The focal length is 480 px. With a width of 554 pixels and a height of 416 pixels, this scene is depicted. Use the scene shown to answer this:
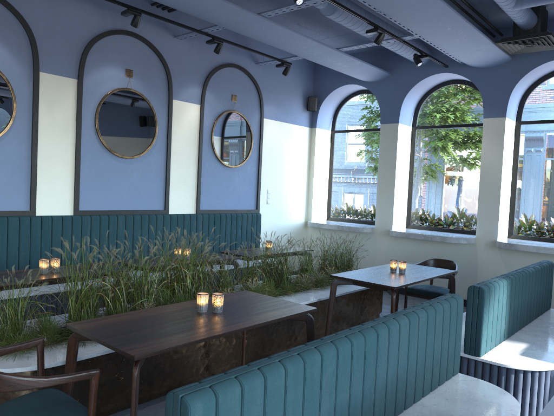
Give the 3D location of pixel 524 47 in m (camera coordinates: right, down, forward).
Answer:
(3.04, -1.97, 5.90)

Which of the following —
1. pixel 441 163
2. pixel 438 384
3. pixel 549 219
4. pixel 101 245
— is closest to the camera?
pixel 438 384

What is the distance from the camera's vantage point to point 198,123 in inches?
265

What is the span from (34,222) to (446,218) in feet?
19.1

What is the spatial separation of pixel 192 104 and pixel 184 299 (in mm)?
3484

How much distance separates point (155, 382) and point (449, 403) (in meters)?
2.01

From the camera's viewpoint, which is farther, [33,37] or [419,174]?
[419,174]

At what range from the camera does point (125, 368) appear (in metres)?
3.26

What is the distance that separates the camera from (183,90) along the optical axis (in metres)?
6.51

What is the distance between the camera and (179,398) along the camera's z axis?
142cm

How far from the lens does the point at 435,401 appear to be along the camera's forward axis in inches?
104

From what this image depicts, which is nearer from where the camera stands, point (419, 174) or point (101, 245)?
point (101, 245)

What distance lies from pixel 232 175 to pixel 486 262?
12.7 feet

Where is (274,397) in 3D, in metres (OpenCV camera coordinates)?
(-0.01, 0.66, 1.67)

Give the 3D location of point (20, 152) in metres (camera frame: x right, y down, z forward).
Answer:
(-2.67, -0.58, 5.00)

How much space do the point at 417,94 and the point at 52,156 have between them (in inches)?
214

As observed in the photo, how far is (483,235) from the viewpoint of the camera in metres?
6.73

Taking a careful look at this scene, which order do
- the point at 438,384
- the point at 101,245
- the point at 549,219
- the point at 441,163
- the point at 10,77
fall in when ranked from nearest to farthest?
1. the point at 438,384
2. the point at 10,77
3. the point at 101,245
4. the point at 549,219
5. the point at 441,163

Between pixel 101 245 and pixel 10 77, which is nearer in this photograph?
pixel 10 77

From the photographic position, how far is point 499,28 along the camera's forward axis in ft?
21.6

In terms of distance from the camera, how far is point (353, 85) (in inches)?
323

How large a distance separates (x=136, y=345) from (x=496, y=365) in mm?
2448

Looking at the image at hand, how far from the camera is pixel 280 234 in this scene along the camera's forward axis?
8.24 metres
